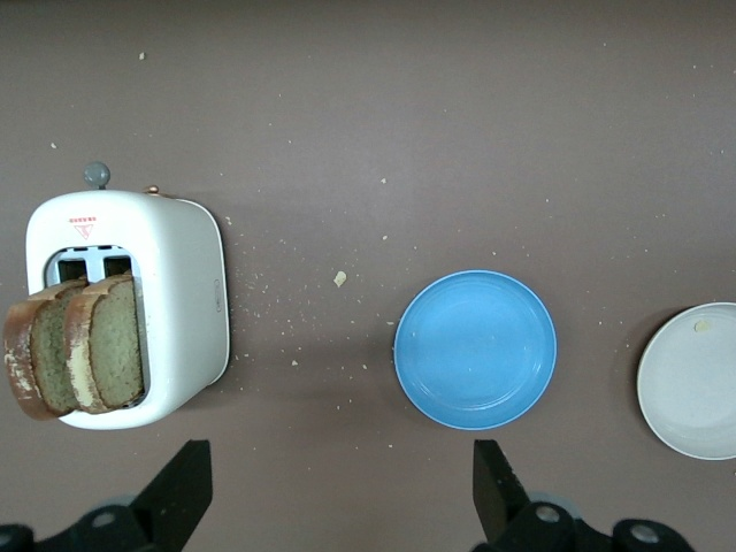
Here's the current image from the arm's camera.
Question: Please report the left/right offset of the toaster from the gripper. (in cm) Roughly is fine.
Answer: 23 cm left

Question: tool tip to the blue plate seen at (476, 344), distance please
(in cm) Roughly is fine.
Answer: 42 cm

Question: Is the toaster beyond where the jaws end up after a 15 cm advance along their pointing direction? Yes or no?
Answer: Yes

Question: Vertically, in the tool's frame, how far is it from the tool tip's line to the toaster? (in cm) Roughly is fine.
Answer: 8 cm up

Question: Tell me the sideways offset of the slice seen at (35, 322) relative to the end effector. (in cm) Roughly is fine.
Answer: 25 cm left

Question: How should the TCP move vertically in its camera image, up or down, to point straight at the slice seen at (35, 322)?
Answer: Up

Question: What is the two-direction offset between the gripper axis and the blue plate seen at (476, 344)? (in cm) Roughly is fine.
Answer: 14 cm right; 5 cm down

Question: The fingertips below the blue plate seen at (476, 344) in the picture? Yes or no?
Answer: Yes

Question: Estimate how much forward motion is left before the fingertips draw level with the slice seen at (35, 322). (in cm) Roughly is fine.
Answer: 17 cm

